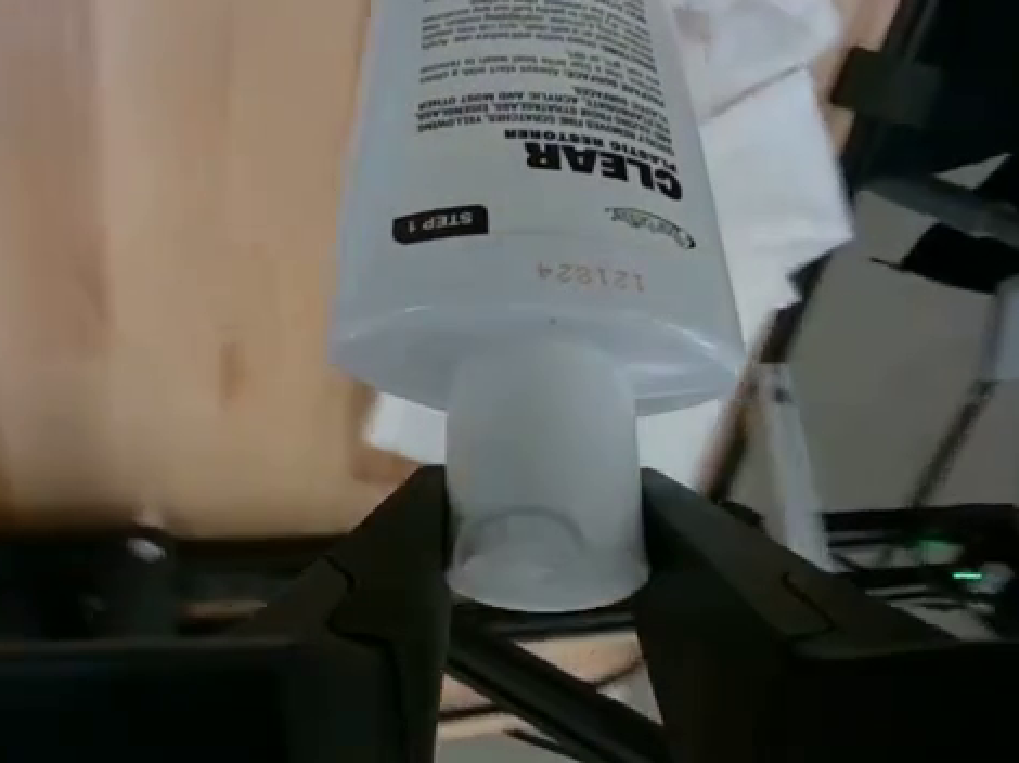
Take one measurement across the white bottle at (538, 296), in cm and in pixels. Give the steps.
Actual size ≈ 5.9 cm
Edges: (339, 296), (731, 296)
Apparent size = 731 - 339 = 392 px
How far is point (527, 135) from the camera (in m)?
0.107
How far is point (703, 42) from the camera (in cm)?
27.1
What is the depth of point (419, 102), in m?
0.115
